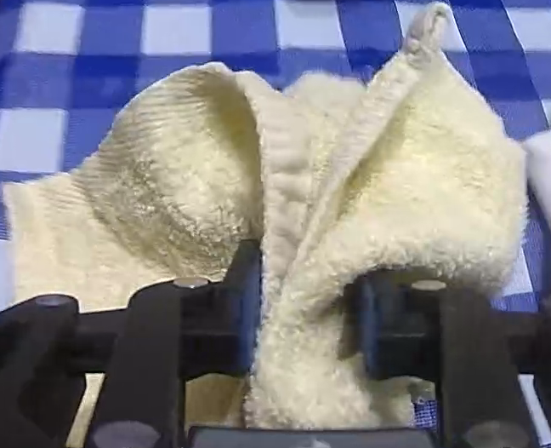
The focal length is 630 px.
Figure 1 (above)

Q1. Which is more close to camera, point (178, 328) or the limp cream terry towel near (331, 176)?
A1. point (178, 328)

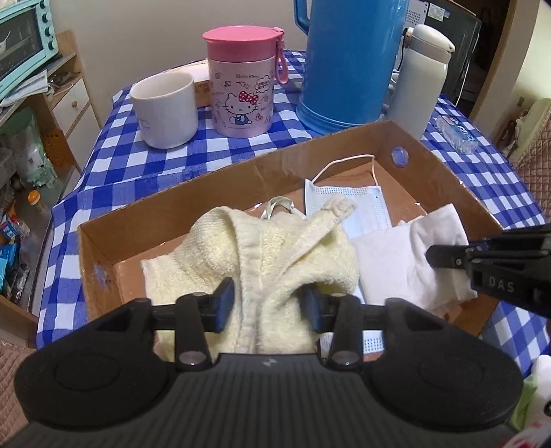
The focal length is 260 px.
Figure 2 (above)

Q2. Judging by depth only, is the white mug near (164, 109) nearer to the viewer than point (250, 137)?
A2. yes

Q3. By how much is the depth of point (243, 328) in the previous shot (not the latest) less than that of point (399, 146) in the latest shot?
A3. 17.3 cm

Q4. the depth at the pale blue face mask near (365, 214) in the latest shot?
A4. 26.0 cm

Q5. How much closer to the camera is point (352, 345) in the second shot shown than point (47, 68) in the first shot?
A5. 17.5 cm

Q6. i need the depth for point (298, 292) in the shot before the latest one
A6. 13.0 cm

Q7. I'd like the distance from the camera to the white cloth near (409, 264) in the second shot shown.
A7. 20.3 cm

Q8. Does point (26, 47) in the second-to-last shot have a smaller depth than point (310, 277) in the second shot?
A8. no

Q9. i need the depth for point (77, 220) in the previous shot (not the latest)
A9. 19.2 cm

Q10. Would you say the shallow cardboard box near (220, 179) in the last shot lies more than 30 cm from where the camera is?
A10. no

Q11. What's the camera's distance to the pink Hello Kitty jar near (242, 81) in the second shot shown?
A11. 26.9 cm

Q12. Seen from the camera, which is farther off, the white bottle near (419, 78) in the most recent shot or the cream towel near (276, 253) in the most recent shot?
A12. the white bottle

